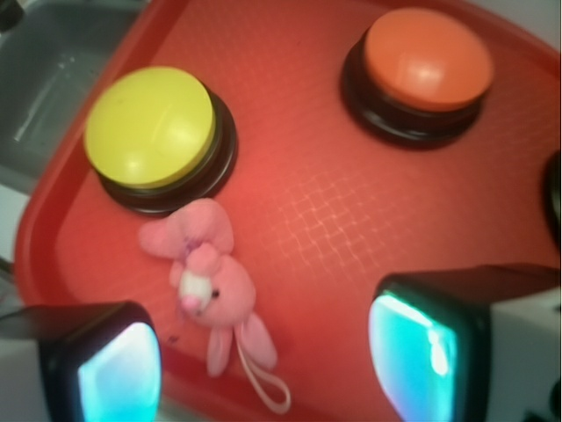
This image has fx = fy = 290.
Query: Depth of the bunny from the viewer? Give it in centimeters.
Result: The camera is 12.2 cm from the bunny.
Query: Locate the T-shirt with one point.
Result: I can't spot any T-shirt.
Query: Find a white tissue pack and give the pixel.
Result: I can't find the white tissue pack in this picture.
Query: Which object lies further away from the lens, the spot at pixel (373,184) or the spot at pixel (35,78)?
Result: The spot at pixel (35,78), it's more distant.
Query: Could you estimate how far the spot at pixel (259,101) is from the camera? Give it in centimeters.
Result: The camera is 18.5 cm from the spot at pixel (259,101).
